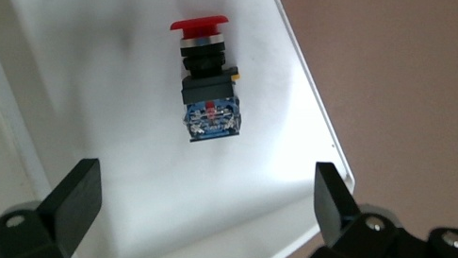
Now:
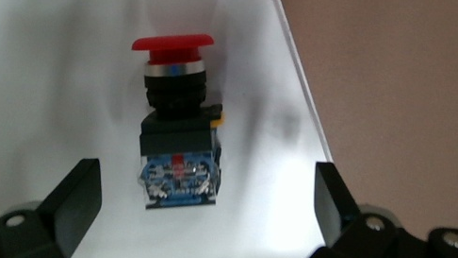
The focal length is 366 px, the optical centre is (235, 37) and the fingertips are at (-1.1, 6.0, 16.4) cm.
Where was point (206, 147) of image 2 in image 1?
[229, 95]
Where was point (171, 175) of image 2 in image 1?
[206, 116]
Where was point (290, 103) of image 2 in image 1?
[288, 63]
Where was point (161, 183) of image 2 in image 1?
[199, 123]
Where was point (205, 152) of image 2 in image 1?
[229, 98]
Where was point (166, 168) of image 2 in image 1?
[202, 112]
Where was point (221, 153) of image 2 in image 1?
[240, 102]
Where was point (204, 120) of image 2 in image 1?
[225, 77]
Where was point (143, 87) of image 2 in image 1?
[180, 56]
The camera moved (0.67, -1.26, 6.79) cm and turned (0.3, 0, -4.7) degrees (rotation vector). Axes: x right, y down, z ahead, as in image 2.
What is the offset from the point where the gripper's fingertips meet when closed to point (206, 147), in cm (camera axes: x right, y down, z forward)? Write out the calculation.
Match in image 1: (229, 95)
Lens distortion: small
With the camera's turn undone = (229, 95) rotated by (-0.3, 0, 4.7) degrees = (224, 96)
Parallax in y = 96 - 147 = -51 px
Pixels from centre = 96 - 37 = 59 px
Depth = (focal length * move down - pixels from centre * move ahead) / parallax = (366 * (-1.26) - 59 * 6.79) / (-51) = (-461.16 - 400.61) / (-51) = -861.77 / (-51) = 16.9 cm
Right of the camera = (x - centre x) * depth / focal length = (206 - 235) * 16.9 / 366 = -1.3 cm
Down from the camera = (y - centre y) * depth / focal length = (147 - 37) * 16.9 / 366 = 5.1 cm
From the fingertips = (right, down, depth) - fingertips = (-1.3, 5.1, 16.9) - (-1.1, 6.0, 16.4) = (-0.2, -0.9, 0.5) cm
Would closing now pinch that exact spot? maybe
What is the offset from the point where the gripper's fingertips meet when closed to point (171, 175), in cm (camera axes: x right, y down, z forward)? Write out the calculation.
Match in image 1: (206, 116)
Lens distortion: small
With the camera's turn undone = (206, 116) rotated by (-0.3, 0, 4.7) degrees = (200, 115)
Parallax in y = 115 - 175 = -60 px
Pixels from centre = 115 - 37 = 78 px
Depth = (focal length * move down - pixels from centre * move ahead) / parallax = (366 * (-1.26) - 78 * 6.79) / (-60) = (-461.16 - 529.62) / (-60) = -990.78 / (-60) = 16.5 cm
Right of the camera = (x - centre x) * depth / focal length = (171 - 235) * 16.5 / 366 = -2.9 cm
Down from the camera = (y - centre y) * depth / focal length = (175 - 37) * 16.5 / 366 = 6.2 cm
From the fingertips = (right, down, depth) - fingertips = (-2.9, 6.2, 16.5) - (-1.1, 6.0, 16.4) = (-1.8, 0.2, 0.1) cm
Would closing now pinch that exact spot? yes
